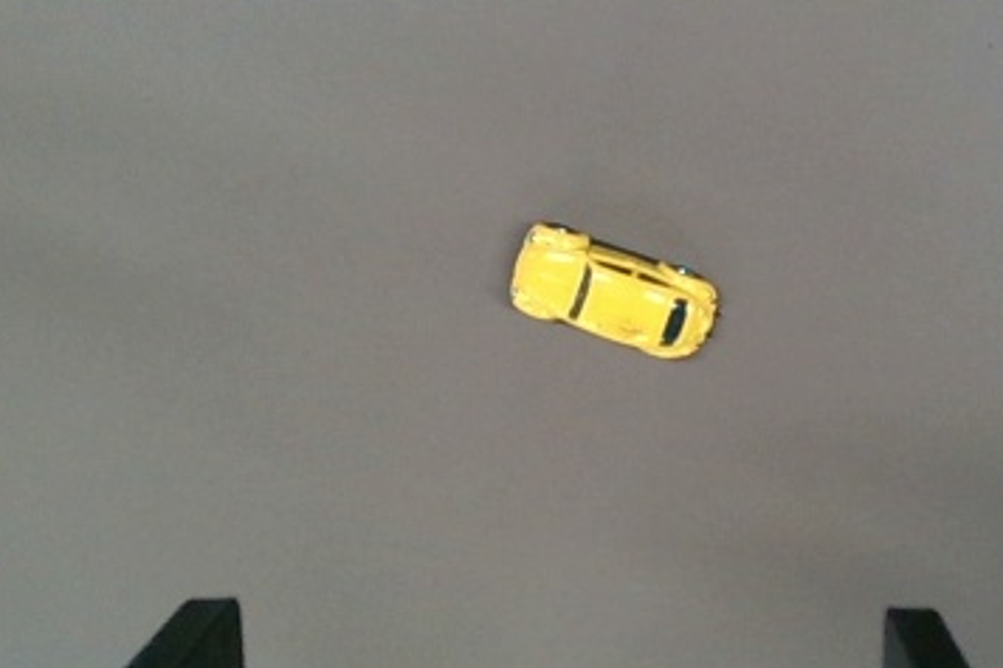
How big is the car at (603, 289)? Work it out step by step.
Physical size ~ 10.7 cm
Endpoints: (516, 260), (714, 326)
Apparent size = sqrt((714 - 516)**2 + (326 - 260)**2) = 209 px
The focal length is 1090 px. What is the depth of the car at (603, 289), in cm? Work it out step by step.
Distance from the camera = focal length * physical size / apparent size = 1090 * 10.7 / 209 = 55.8 cm
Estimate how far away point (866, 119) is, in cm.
56.0
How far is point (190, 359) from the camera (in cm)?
60.0
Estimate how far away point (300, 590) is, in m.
0.621
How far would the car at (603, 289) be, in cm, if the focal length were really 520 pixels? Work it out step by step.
Distance from the camera = focal length * physical size / apparent size = 520 * 10.7 / 209 = 26.6 cm
